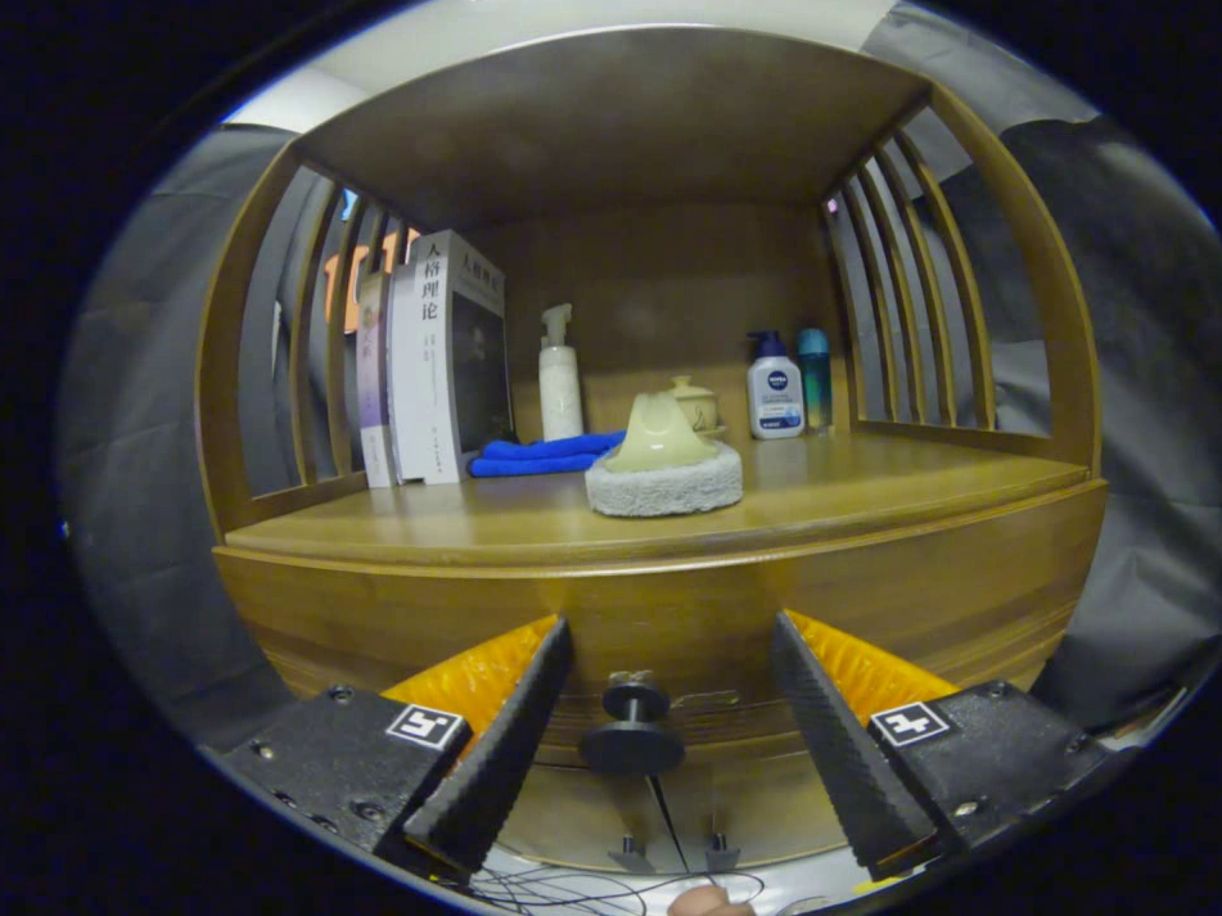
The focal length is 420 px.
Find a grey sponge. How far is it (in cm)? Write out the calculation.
Location: (699, 487)
Endpoints: (588, 491), (742, 471)
Apparent span = √((742 − 588)² + (491 − 471)²) = 155 px
True span ≈ 6.8 cm
Distance from the camera = focal length × true span / apparent span = 420 × 6.8 / 155 = 18.4 cm
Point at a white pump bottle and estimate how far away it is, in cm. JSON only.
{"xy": [557, 359], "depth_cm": 42.9}
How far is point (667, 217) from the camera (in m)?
0.441
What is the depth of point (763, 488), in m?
0.211
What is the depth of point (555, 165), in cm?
31.1
